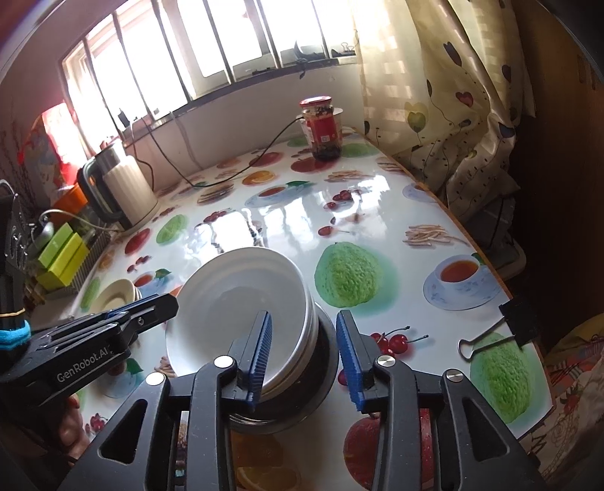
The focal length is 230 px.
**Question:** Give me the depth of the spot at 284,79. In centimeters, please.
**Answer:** Around 50.4 cm.

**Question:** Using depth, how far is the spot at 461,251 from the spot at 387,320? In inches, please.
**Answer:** Around 5.0 in.

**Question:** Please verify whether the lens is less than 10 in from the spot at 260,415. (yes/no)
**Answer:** Yes.

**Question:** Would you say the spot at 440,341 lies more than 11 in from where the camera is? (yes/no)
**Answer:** No.

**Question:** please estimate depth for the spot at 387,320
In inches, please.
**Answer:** Around 7.9 in.

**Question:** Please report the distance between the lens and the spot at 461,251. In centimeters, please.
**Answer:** Around 22.4 cm.

